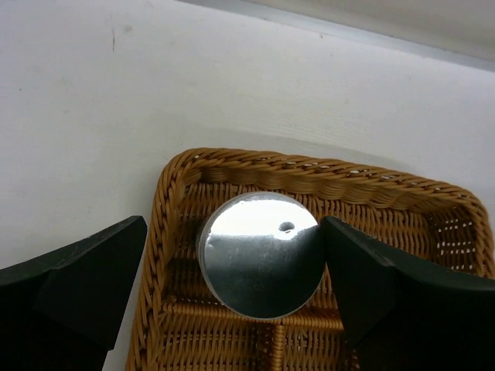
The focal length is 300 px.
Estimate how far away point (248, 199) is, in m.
0.14
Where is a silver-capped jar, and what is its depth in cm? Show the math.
Pixel: (260, 249)
Edges: (247, 193), (273, 318)
Size in the image = √((273 - 247)² + (318 - 193)²) = 128 px
True size ≈ 5.7 cm
Depth = focal length × true size / size in the image = 300 × 5.7 / 128 = 13.4 cm
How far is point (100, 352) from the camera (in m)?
0.10
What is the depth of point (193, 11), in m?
0.33
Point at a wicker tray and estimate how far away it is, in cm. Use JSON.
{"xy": [431, 219], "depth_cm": 30.7}
